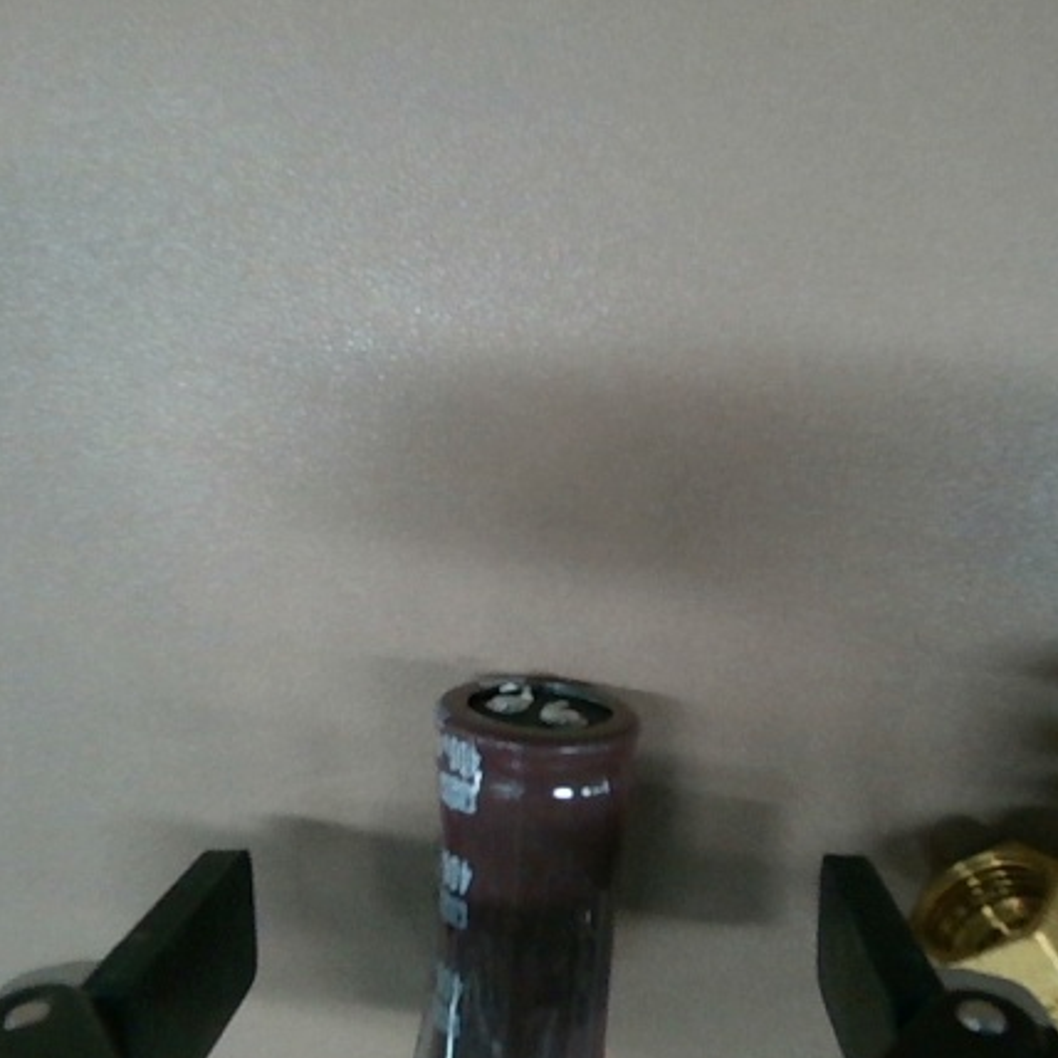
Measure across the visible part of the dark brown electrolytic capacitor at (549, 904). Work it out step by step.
Actual span ≈ 2.5 cm
Opposite edges: (438, 897), (611, 909)
Span in the image = sqrt((611 - 438)^2 + (909 - 897)^2) = 173 px
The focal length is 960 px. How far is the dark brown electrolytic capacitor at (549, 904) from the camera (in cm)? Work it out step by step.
Depth = focal length * actual span / span in the image = 960 * 2.5 / 173 = 13.9 cm
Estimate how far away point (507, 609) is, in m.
0.15
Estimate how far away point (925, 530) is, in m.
0.15
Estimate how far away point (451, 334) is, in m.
0.15
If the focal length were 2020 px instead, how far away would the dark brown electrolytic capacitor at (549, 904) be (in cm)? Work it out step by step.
Depth = focal length * actual span / span in the image = 2020 * 2.5 / 173 = 29.2 cm
